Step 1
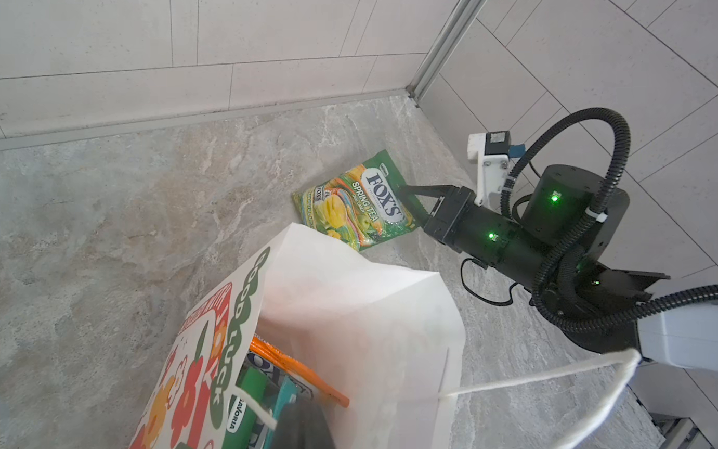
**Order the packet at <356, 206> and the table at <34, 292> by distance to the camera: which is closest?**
The table.

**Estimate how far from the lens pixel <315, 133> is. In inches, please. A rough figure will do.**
25 inches.

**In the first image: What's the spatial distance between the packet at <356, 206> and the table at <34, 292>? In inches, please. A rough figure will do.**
16 inches.

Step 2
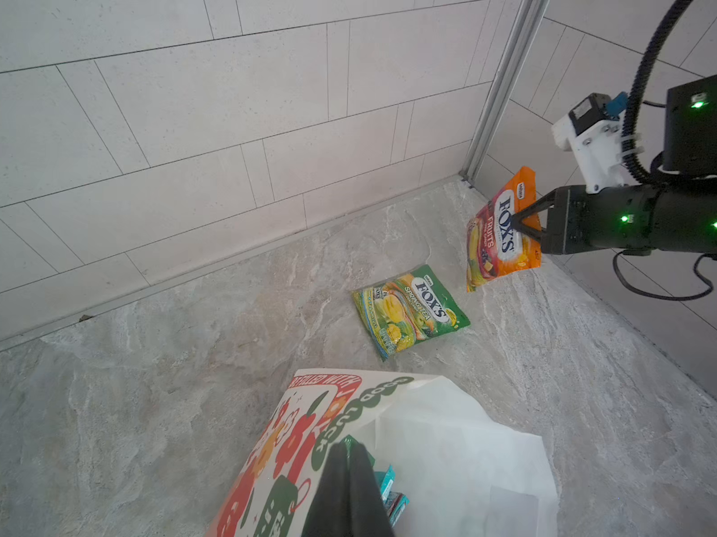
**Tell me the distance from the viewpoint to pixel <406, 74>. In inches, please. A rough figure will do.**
22 inches.

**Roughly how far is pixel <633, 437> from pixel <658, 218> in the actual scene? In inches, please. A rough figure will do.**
14 inches.

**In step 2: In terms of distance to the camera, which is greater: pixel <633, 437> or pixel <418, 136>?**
Pixel <418, 136>.

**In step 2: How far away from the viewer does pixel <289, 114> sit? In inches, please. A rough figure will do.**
20 inches.

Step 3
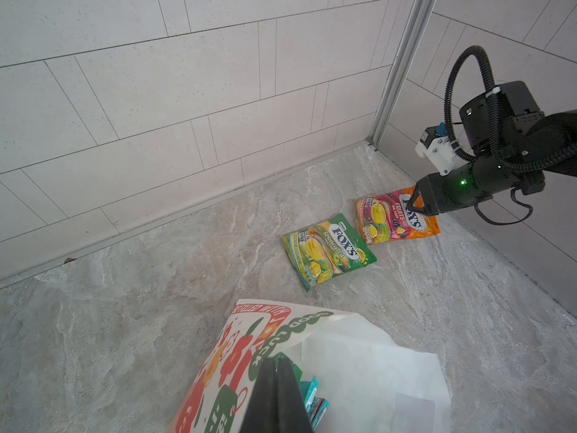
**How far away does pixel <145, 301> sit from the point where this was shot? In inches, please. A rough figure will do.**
18 inches.

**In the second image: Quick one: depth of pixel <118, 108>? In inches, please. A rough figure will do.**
15 inches.

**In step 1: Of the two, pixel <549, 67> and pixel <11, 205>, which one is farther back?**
Pixel <549, 67>.

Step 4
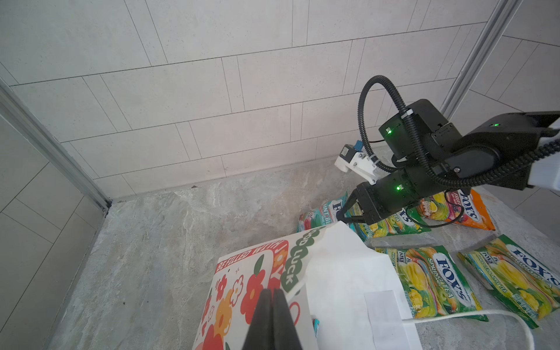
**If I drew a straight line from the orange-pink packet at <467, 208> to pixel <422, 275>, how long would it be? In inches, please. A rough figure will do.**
10 inches.

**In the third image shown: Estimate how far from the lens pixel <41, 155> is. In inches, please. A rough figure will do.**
15 inches.

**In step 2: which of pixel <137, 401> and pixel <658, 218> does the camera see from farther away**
Pixel <137, 401>.

